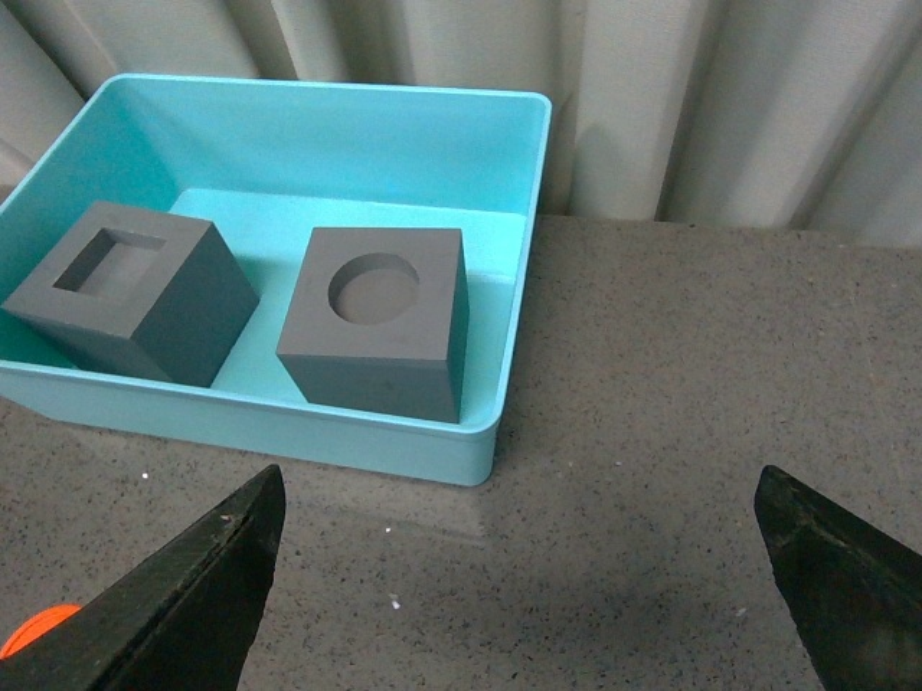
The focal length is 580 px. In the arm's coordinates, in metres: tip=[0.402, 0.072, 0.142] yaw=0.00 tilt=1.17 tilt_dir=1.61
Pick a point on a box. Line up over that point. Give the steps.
Box: pixel (270, 159)
Where the gripper would land: (519, 670)
Error right in the image ≈ -0.175 m
Error up in the image ≈ 0.340 m
Image right, in the arm's axes = (cos(yaw), sin(yaw)) = (cos(0.00), sin(0.00)) = (1.000, 0.000)
Image up, in the arm's axes = (-sin(yaw), cos(yaw)) = (0.000, 1.000)
Move = error right * image right + error up * image up = -0.175 * (1.000, 0.000) + 0.340 * (0.000, 1.000) = (-0.175, 0.340) m
Target = tip + move = (0.402, 0.072) + (-0.175, 0.340) = (0.227, 0.412) m
Length of the move = sqrt((-0.175)^2 + 0.340^2) = 0.382 m
Lined up to begin with (within 0.02 m)? 0.382 >= 0.02, so no
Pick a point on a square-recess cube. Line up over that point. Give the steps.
Square-recess cube: pixel (141, 294)
Where the gripper would land: (519, 670)
Error right in the image ≈ -0.203 m
Error up in the image ≈ 0.175 m
Image right, in the arm's axes = (cos(yaw), sin(yaw)) = (cos(0.00), sin(0.00)) = (1.000, 0.000)
Image up, in the arm's axes = (-sin(yaw), cos(yaw)) = (0.000, 1.000)
Move = error right * image right + error up * image up = -0.203 * (1.000, 0.000) + 0.175 * (0.000, 1.000) = (-0.203, 0.175) m
Target = tip + move = (0.402, 0.072) + (-0.203, 0.175) = (0.199, 0.247) m
Length of the move = sqrt((-0.203)^2 + 0.175^2) = 0.268 m
Lined up to begin with (within 0.02 m)? 0.268 >= 0.02, so no
